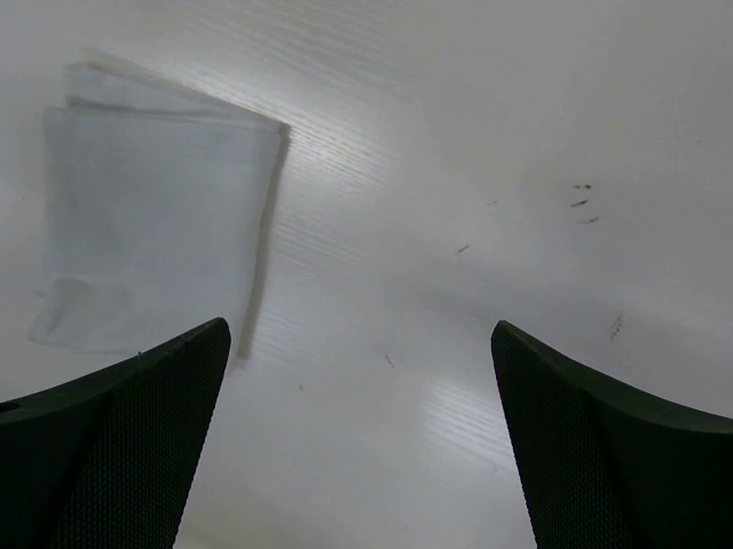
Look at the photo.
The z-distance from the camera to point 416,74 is 29.3 cm.
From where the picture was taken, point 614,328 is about 30.9 cm away.
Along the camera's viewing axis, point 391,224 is 31.2 cm out.
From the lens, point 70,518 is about 7.4 cm away.
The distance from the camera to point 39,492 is 6.7 cm.
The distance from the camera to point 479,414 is 33.3 cm.
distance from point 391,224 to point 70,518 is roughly 25.6 cm
